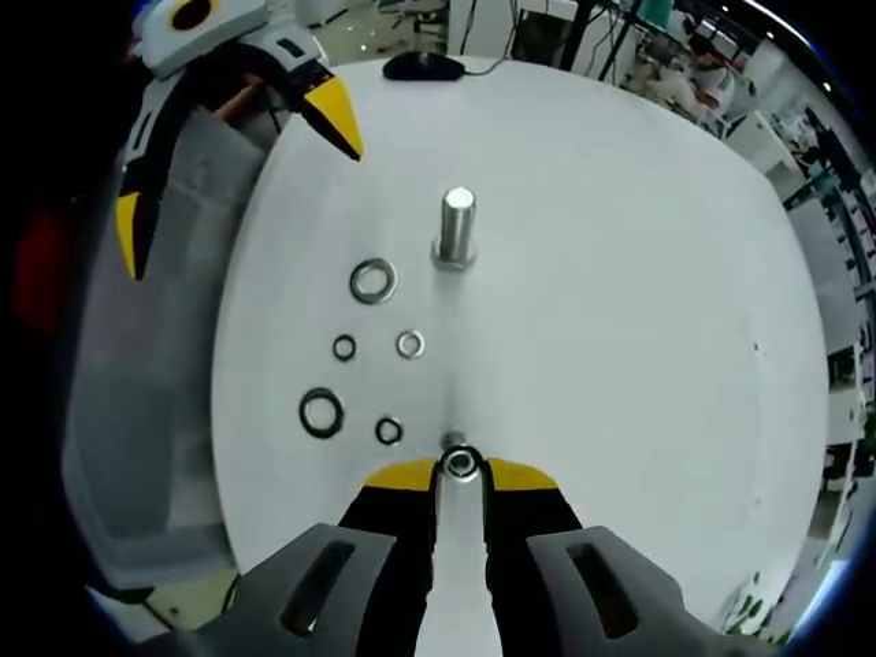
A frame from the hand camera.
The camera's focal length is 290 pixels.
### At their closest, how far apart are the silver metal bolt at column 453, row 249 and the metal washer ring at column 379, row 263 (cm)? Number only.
3

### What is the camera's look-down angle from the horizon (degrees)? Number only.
75

